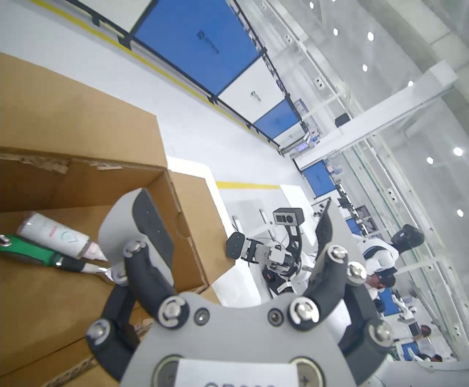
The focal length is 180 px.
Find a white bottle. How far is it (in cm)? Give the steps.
Pixel: (48, 233)
Edge pixels: (58, 252), (69, 228)
Apparent span = √((69 − 58)² + (252 − 228)²) = 26 px
Real span ≈ 3.8 cm
Depth = focal length × real span ÷ apparent span = 180 × 3.8 ÷ 26 = 26.3 cm
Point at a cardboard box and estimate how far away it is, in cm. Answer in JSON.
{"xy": [75, 147], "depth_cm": 21.5}
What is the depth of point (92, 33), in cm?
152.7
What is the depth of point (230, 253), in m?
0.38
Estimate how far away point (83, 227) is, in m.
0.31
